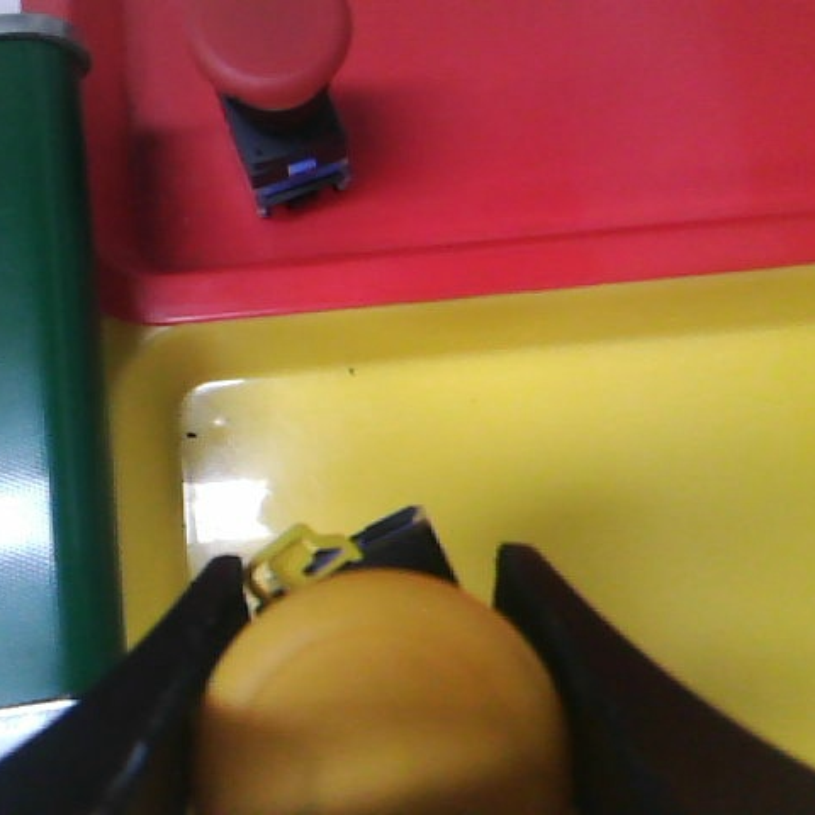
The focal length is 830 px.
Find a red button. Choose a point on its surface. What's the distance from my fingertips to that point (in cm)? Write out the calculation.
Where the fingertips would meet: pixel (387, 617), depth ≈ 11.7 cm
Red button: pixel (267, 51), depth ≈ 18.7 cm
Ahead = object depth - fingertip depth = 18.7 - 11.7 = 7.0 cm
Right of the fingertips ≈ -2.5 cm
Down from the fingertips ≈ -10.7 cm
Distance = sqrt(ahead^2 + right^2 + down^2) = sqrt(7.0^2 + (-2.5)^2 + (-10.7)^2) = 13.0 cm
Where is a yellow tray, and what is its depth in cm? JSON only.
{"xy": [698, 440], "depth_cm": 25.8}
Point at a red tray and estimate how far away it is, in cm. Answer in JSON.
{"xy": [566, 143], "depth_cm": 27.0}
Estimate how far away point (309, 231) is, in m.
0.257
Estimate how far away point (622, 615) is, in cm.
24.9
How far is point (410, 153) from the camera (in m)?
0.265
